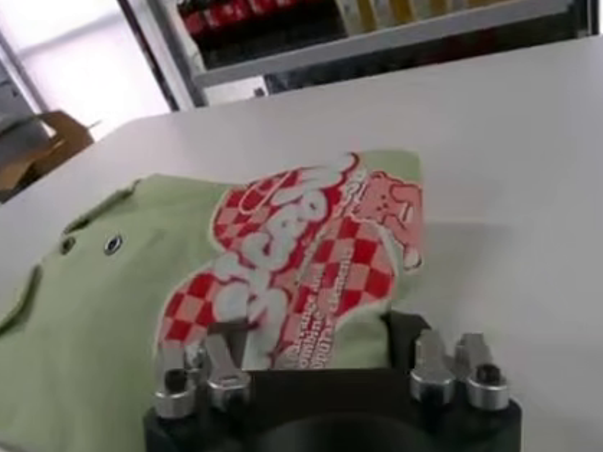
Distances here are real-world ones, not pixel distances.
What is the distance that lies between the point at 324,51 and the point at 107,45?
1.646 meters

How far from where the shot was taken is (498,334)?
20.8cm

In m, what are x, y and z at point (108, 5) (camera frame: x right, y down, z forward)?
(-0.864, -0.988, 2.126)

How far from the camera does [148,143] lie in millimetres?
638

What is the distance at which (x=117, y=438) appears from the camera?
0.723ft

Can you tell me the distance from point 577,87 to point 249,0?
0.882 meters

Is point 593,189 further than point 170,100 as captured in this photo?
No

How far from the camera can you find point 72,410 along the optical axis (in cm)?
24.0

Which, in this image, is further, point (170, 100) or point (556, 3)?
point (170, 100)

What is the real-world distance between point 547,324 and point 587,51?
306 millimetres

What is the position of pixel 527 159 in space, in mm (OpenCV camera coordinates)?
(147, -43, 308)

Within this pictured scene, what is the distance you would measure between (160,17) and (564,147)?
2.034m

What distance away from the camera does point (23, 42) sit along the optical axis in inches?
99.73

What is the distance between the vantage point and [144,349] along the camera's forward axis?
0.846 feet

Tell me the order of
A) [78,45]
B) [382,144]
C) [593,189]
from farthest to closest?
[78,45]
[382,144]
[593,189]

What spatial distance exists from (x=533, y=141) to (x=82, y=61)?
8.418 feet

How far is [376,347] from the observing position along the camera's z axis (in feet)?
0.653

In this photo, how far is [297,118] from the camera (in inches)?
20.30

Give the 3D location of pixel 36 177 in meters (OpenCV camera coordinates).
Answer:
(-1.389, -0.252, 2.498)

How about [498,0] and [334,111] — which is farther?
[498,0]

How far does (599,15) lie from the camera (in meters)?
0.728

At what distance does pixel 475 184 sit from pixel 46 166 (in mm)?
2659

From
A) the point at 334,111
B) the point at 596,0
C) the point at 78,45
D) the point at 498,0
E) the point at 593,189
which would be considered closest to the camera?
the point at 593,189
